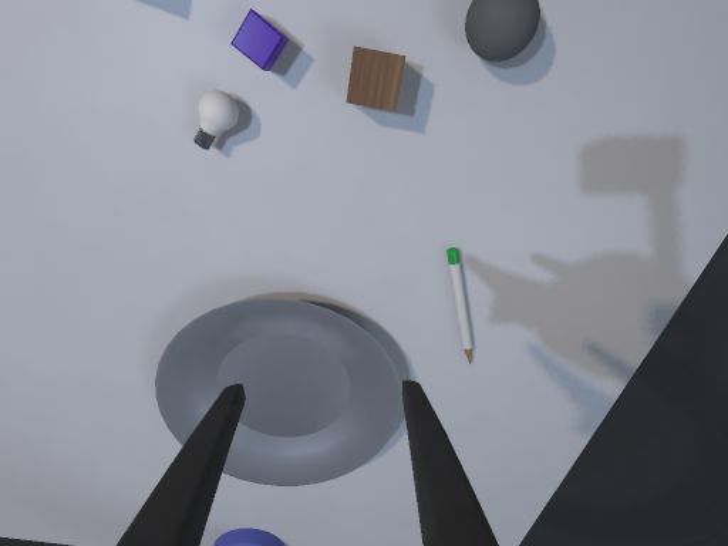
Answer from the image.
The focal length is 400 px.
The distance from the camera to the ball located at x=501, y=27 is 228 millimeters.
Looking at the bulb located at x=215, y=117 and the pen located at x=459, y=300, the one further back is the pen.
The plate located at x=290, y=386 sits 384 millimeters from the camera.
